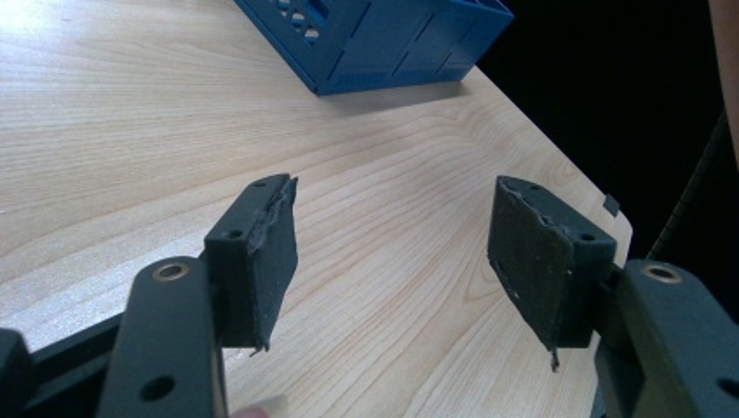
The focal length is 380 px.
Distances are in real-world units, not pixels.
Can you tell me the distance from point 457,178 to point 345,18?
0.491 feet

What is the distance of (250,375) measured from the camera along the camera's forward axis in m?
0.144

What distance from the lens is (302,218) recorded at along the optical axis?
203 millimetres

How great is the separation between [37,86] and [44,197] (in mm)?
63

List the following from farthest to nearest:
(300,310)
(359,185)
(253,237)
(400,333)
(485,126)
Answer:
(485,126)
(359,185)
(400,333)
(300,310)
(253,237)

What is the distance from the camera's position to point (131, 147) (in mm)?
177

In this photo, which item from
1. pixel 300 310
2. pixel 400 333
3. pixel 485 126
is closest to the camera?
pixel 300 310

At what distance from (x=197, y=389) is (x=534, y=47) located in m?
0.705

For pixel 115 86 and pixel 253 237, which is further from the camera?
pixel 115 86

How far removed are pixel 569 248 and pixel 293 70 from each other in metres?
0.258

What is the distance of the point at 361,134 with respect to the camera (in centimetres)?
27.9

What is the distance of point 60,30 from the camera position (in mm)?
196

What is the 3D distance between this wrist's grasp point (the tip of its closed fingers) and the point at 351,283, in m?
0.097

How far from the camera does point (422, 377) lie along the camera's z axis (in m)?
0.182

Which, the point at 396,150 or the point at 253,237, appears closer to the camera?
the point at 253,237

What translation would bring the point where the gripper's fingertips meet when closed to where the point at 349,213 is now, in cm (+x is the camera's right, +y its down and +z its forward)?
(-1.7, 0.7, 11.6)

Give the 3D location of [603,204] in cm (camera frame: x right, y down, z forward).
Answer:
(28.3, -0.5, 45.5)

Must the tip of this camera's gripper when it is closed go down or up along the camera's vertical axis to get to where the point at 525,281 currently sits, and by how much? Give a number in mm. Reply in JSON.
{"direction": "down", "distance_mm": 22}

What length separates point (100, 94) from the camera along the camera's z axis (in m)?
0.185

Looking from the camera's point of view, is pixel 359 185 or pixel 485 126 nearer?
pixel 359 185

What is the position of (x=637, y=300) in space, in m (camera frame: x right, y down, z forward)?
(0.046, 0.016, 0.064)

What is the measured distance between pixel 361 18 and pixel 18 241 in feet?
0.685

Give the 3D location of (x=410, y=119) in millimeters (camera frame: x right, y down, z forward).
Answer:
(36, -79, 333)

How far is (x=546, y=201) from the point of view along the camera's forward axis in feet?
0.301

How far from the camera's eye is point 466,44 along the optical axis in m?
0.383

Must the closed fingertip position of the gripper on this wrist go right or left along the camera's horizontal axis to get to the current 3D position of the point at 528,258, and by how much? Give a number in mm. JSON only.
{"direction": "right", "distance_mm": 33}

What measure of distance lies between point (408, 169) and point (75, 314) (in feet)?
0.700
